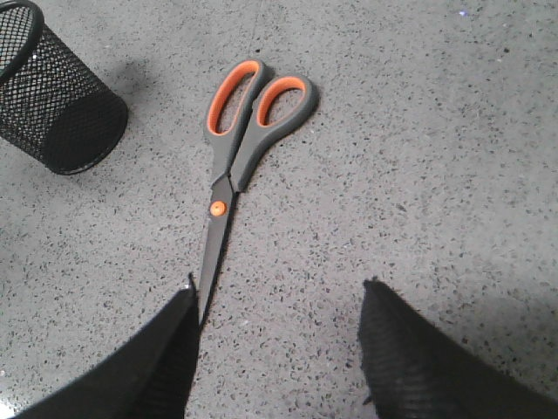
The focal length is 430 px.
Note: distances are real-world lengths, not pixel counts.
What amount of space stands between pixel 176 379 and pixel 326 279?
0.497 feet

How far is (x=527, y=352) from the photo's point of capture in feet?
0.621

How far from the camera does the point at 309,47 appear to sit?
1.064 ft

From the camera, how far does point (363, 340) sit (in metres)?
0.115

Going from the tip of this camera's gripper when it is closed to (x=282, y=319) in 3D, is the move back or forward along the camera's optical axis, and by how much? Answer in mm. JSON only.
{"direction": "forward", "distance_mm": 115}

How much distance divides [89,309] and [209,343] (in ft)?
0.302

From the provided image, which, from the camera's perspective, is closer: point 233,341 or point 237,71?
point 233,341

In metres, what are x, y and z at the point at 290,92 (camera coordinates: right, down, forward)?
(0.006, -0.078, 0.308)

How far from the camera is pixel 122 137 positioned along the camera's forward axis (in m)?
0.345

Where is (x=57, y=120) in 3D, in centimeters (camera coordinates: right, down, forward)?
(-15.9, -5.7, 30.4)

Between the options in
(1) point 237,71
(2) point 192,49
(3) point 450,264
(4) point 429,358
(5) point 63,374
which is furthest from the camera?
(2) point 192,49

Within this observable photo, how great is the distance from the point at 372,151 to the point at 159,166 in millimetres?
157

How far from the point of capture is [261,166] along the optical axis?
0.938 feet

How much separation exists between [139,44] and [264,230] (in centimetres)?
24.5

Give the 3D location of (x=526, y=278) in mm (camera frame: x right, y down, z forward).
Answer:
(115, 37, 202)

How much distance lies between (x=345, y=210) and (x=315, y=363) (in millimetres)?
86

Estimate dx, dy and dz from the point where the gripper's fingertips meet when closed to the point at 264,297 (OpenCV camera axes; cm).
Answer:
(-1.1, 2.3, 12.4)

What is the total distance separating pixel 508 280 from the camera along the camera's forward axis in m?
0.205

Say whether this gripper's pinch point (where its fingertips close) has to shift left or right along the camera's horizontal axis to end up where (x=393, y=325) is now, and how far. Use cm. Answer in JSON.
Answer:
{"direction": "right", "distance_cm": 2.2}

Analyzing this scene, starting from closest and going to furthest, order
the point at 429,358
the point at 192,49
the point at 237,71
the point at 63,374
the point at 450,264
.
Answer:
the point at 429,358 → the point at 450,264 → the point at 63,374 → the point at 237,71 → the point at 192,49

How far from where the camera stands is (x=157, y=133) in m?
0.334

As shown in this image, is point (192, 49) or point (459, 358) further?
point (192, 49)

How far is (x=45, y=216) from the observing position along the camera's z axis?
13.04 inches

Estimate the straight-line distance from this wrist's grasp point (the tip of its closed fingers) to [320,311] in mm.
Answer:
115

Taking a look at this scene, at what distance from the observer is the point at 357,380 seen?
0.677ft

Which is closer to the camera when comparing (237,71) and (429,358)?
(429,358)

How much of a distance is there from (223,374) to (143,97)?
0.239 meters
